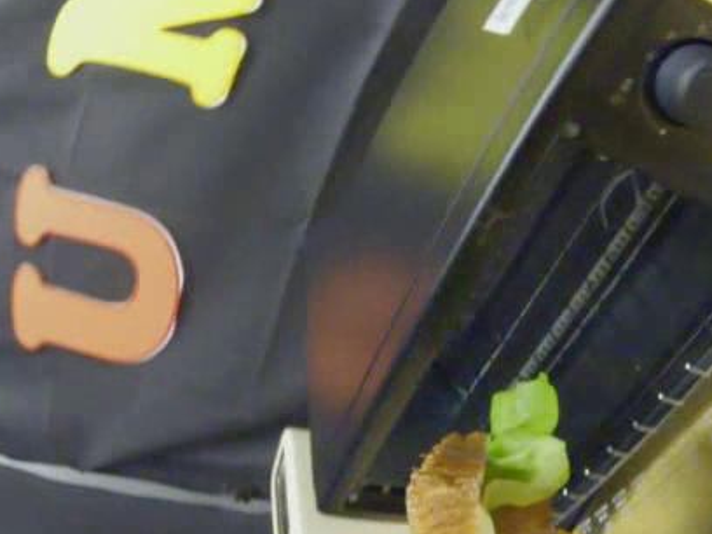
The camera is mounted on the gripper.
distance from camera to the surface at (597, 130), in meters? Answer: About 0.189 meters from the camera.
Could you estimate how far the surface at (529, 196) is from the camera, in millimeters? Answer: It's 205 millimeters away.
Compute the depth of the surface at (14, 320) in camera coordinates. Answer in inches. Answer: Looks like 31.2 inches.
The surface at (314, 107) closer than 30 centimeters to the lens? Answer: no
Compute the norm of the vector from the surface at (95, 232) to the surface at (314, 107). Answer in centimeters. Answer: Approximately 36.7 centimeters.
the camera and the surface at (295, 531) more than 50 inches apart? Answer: no
